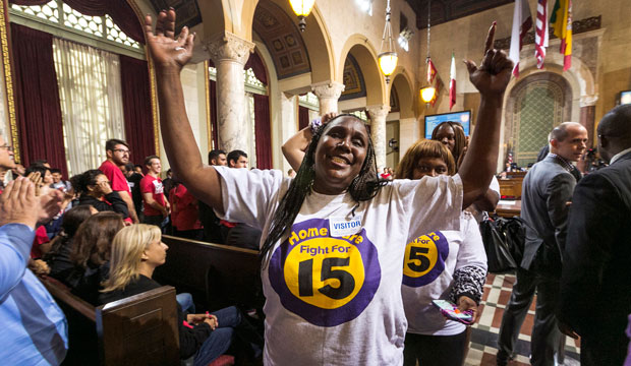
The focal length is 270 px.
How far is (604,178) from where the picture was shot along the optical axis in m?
1.19

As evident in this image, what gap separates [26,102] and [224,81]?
3774mm

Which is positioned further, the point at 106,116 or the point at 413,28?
the point at 413,28

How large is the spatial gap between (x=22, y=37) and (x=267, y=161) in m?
6.48

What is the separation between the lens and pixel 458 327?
1.31 meters

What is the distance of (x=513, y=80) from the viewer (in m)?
10.2

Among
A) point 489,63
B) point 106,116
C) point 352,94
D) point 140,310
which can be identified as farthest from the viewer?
point 352,94

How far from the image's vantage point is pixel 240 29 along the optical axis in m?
4.96

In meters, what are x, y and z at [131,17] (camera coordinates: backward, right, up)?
(-6.32, -4.31, 3.88)

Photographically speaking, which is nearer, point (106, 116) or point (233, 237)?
point (233, 237)

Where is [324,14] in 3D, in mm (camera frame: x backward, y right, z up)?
(-7152, 230, 4475)

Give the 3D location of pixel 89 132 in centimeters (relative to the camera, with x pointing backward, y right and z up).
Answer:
(-604, -508, 113)

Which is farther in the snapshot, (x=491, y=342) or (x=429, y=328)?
(x=491, y=342)

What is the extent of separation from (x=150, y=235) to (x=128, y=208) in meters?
1.92

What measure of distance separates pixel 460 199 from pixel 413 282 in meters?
0.60

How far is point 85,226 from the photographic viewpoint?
1.81 m

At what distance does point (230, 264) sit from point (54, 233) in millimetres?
2525

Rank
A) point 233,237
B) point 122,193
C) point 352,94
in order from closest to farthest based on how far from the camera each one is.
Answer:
point 233,237 → point 122,193 → point 352,94

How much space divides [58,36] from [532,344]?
8.82 m

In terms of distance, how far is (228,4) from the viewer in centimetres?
474

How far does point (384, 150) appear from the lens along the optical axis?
10.0 m

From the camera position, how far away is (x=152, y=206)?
389 cm

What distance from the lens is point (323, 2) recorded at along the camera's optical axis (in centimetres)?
712
